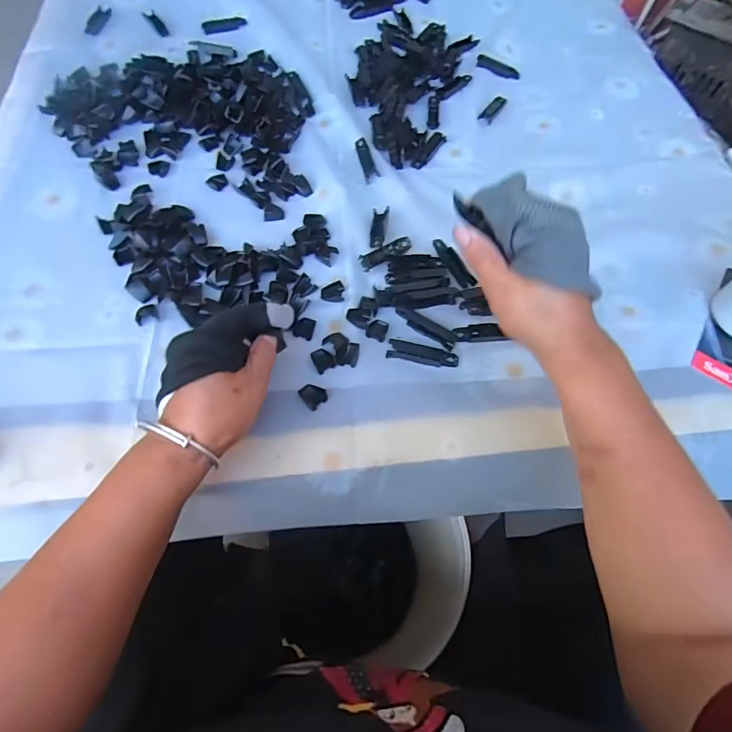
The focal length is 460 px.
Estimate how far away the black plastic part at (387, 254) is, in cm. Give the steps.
Endpoints: (361, 265), (411, 241)
Actual span ~ 5.7 cm
Span in the image = sqrt((411 - 361)**2 + (265 - 241)**2) = 55 px
Distance from the camera = focal length * actual span / span in the image = 460 * 5.7 / 55 = 47.7 cm
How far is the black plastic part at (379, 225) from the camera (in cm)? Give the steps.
Endpoints: (386, 207), (379, 247)
Actual span ~ 4.3 cm
Span in the image = sqrt((386 - 379)**2 + (247 - 207)**2) = 41 px
Distance from the camera = focal length * actual span / span in the image = 460 * 4.3 / 41 = 48.2 cm
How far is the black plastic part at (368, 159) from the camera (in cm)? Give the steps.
Endpoints: (358, 139), (373, 177)
Actual span ~ 4.9 cm
Span in the image = sqrt((373 - 358)**2 + (177 - 139)**2) = 41 px
Distance from the camera = focal length * actual span / span in the image = 460 * 4.9 / 41 = 55.0 cm
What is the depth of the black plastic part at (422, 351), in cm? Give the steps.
Endpoints: (387, 350), (458, 363)
Actual span ~ 6.7 cm
Span in the image = sqrt((458 - 387)**2 + (363 - 350)**2) = 72 px
Distance from the camera = focal length * actual span / span in the image = 460 * 6.7 / 72 = 42.8 cm
